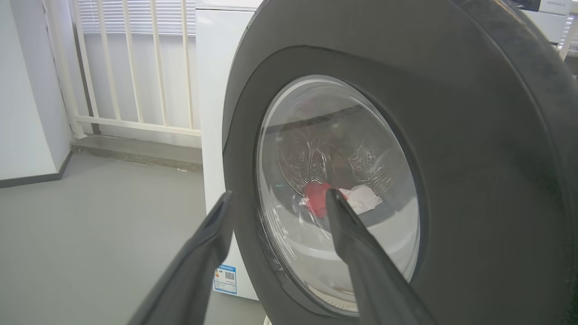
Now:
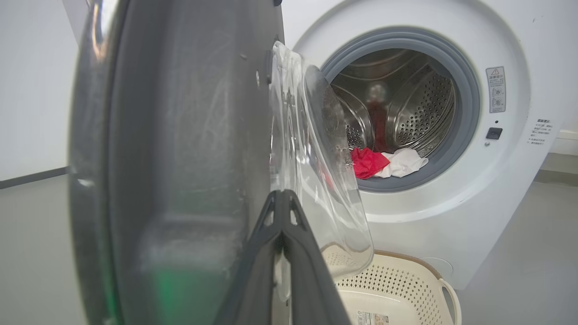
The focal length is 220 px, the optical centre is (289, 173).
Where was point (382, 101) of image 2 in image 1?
[341, 138]
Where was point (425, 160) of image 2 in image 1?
[380, 198]
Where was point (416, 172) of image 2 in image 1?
[372, 210]
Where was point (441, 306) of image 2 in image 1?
out of view
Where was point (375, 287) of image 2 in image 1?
out of view
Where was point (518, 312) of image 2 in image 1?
out of view
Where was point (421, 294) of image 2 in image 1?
out of view
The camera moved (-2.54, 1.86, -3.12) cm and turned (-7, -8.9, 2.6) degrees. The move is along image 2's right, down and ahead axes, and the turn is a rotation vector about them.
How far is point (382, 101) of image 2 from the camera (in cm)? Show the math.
Same point in image 1: (341, 138)
Lens distortion: small
With the camera's turn undone = (341, 138) rotated by (7, 8.9, -2.6) degrees = (378, 104)
Shift in x = 378 − 382 = -4 px, too small to triangulate
Estimated depth ≈ 75.3 cm
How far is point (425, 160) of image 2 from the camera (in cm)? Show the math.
Same point in image 1: (380, 198)
Lens distortion: small
With the camera's turn undone = (380, 198) rotated by (7, 8.9, -2.6) degrees = (423, 167)
Shift in y = 167 − 160 = 7 px, too small to triangulate
Estimated depth ≈ 50.1 cm
